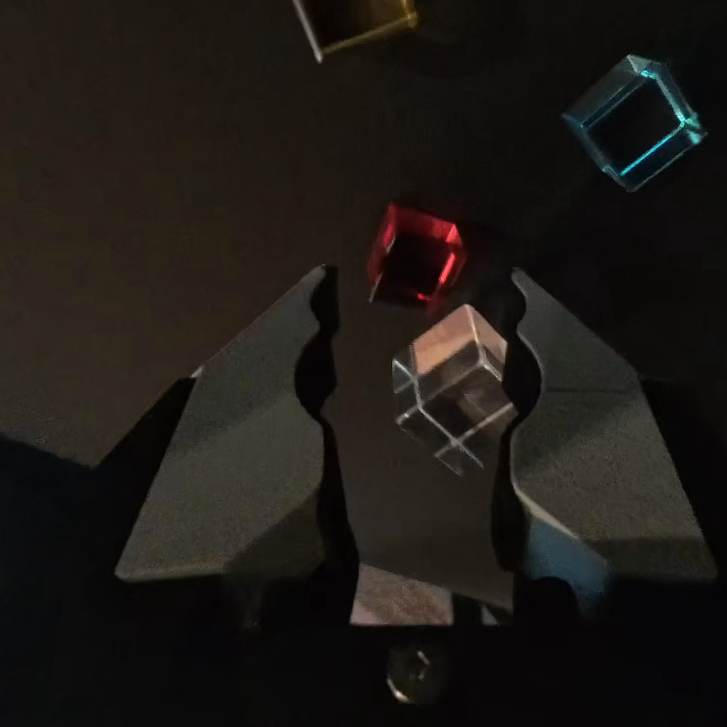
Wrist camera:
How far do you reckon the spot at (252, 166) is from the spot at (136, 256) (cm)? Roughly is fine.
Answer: ~5 centimetres.
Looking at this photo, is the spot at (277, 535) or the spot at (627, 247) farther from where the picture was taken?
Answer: The spot at (627, 247).
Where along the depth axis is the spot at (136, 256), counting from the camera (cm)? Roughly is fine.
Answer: ~18 centimetres.
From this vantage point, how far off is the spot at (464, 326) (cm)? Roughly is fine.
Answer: ~18 centimetres.
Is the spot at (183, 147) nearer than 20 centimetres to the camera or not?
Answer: Yep.
